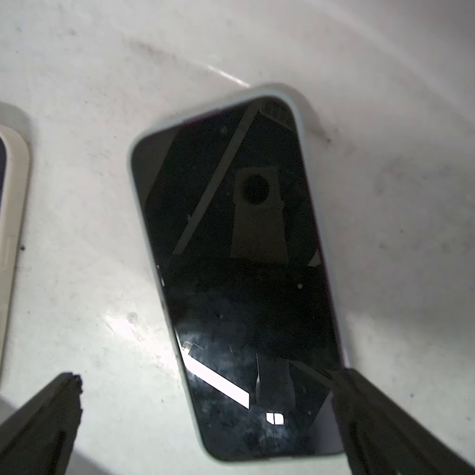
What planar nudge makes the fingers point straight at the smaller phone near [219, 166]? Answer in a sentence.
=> The offset is 0.005 metres to the right and 0.061 metres up.
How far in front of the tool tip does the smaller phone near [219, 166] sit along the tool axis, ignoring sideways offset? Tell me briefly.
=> The smaller phone near [219, 166]: 0.051 metres.
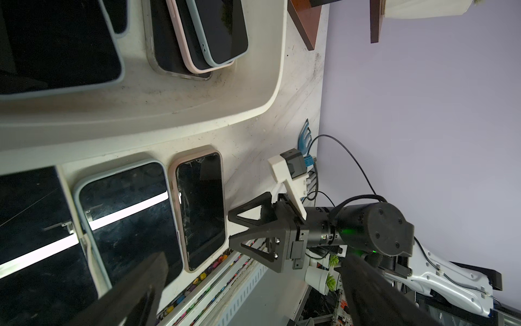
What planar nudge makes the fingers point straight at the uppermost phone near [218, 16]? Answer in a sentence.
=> The offset is 0.040 metres to the left and 0.128 metres up.
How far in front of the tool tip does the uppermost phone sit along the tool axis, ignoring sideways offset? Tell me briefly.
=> The uppermost phone: 0.174 metres.
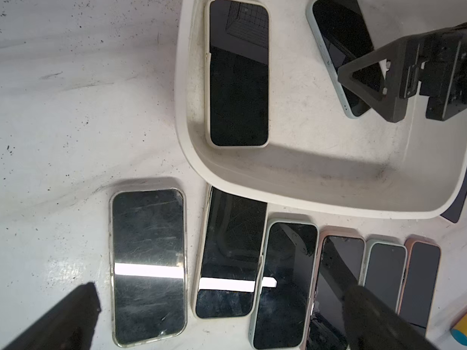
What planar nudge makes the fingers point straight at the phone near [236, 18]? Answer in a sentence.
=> The offset is 0.013 metres to the right and 0.086 metres up.
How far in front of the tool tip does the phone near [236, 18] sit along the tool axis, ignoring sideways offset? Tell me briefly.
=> The phone near [236, 18]: 0.252 metres.
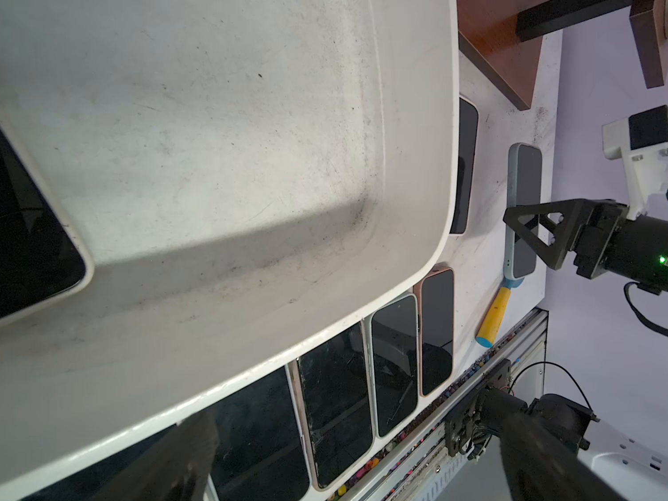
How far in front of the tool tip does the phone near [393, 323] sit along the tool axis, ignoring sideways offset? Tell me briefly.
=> The phone near [393, 323]: 0.200 metres.
